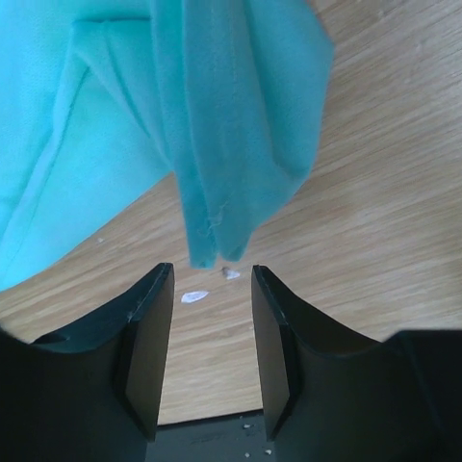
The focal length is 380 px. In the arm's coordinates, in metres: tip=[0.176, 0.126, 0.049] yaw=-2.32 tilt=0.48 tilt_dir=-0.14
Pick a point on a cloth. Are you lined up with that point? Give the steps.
Cloth: pixel (53, 110)
Where the gripper would land: (226, 247)
Offset right in the picture ~ -0.089 m
Offset up in the picture ~ 0.053 m
Picture right, in the arm's axes = (cos(yaw), sin(yaw)) = (cos(-2.32), sin(-2.32)) = (-0.681, -0.732)
Picture up, in the arm's axes = (-sin(yaw), cos(yaw)) = (0.732, -0.681)
Move = offset right * picture right + offset up * picture up = -0.089 * (-0.681, -0.732) + 0.053 * (0.732, -0.681) = (0.099, 0.029) m
Target = tip + move = (0.176, 0.126) + (0.099, 0.029) = (0.275, 0.155) m
Length of the move = sqrt(0.099**2 + 0.029**2) = 0.103 m
Lined up (within 0.02 m)? 0.103 >= 0.02, so no
